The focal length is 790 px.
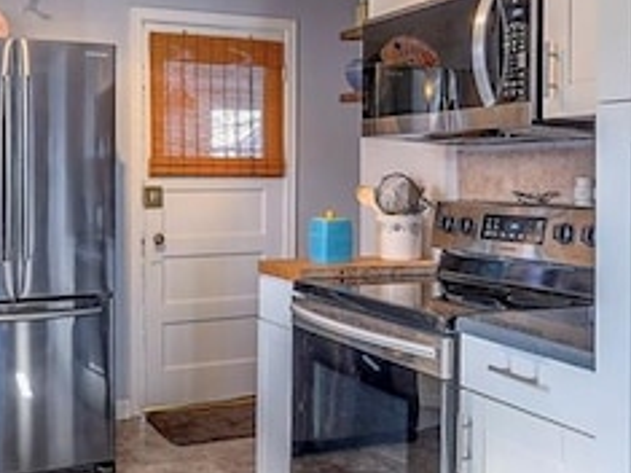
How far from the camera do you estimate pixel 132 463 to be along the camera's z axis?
3.42 metres

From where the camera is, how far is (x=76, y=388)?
10.3 ft

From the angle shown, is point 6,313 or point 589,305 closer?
point 589,305

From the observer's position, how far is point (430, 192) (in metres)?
2.96

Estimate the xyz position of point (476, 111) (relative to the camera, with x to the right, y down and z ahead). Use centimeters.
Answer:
(42, -34, 221)

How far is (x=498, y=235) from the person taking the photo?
2.55 m

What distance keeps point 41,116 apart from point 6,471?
142 cm

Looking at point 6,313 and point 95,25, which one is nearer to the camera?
point 6,313

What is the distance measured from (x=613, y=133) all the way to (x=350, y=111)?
3.19m

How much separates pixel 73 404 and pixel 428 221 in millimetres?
1577

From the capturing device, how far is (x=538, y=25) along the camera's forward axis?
83.2 inches

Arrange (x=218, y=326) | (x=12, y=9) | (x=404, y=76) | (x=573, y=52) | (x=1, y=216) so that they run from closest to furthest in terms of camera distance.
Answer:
1. (x=573, y=52)
2. (x=404, y=76)
3. (x=1, y=216)
4. (x=12, y=9)
5. (x=218, y=326)

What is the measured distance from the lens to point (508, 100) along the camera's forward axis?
7.01 ft

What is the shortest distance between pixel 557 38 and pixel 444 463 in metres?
1.09

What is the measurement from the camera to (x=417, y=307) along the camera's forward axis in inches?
81.2

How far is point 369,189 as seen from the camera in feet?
9.99

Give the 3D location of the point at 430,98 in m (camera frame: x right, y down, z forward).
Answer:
(0.32, -0.41, 2.35)

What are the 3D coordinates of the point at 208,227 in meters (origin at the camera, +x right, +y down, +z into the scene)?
(-0.60, -0.05, 4.24)

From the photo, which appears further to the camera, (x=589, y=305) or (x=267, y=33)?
(x=267, y=33)

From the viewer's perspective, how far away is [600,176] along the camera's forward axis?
1.63m

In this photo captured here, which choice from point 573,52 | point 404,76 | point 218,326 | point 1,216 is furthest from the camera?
point 218,326

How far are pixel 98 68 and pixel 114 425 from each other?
1.49 meters

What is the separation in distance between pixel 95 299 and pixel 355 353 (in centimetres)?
136
